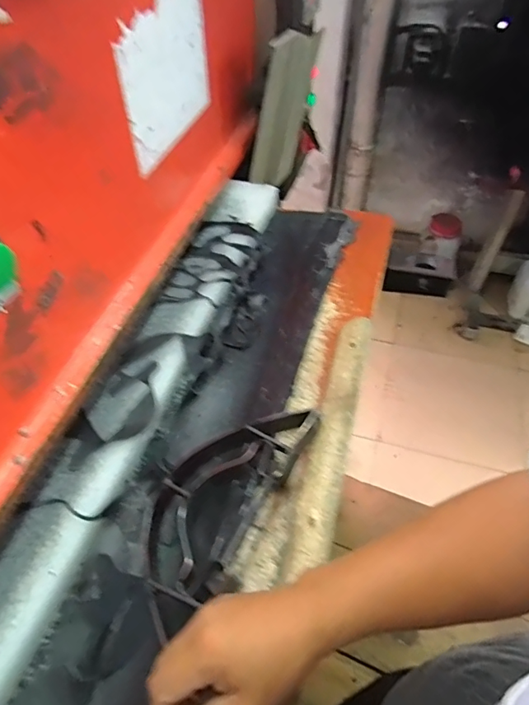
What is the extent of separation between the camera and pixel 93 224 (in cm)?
53.2

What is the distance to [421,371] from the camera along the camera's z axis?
2006 mm

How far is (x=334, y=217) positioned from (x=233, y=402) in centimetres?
41.8

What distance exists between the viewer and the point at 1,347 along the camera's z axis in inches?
16.72

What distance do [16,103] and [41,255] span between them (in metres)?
0.129

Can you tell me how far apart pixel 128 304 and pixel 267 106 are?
50.4 centimetres

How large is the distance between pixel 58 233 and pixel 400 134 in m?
1.925

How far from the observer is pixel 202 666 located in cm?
31.5

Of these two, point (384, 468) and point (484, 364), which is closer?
point (384, 468)

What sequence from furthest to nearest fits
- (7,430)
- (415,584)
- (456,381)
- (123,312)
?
(456,381)
(123,312)
(7,430)
(415,584)

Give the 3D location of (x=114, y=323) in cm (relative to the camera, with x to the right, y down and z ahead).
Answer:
(-17.8, -3.5, 58.2)

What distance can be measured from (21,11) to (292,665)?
0.514 meters

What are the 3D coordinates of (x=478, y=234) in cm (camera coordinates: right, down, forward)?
(100.0, -55.3, 228.0)

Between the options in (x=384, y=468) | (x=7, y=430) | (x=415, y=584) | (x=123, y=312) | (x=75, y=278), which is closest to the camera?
(x=415, y=584)

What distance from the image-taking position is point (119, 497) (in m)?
0.526

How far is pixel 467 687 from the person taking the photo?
433 mm

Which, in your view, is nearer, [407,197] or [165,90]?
[165,90]

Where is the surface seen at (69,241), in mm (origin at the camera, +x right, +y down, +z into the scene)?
(-197, -112, 493)

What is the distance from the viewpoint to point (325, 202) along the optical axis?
2178 millimetres

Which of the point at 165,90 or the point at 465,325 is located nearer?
the point at 165,90

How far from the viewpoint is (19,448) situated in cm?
47.1

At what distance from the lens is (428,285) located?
2.693ft

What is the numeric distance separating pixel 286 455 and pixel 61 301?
0.277 metres
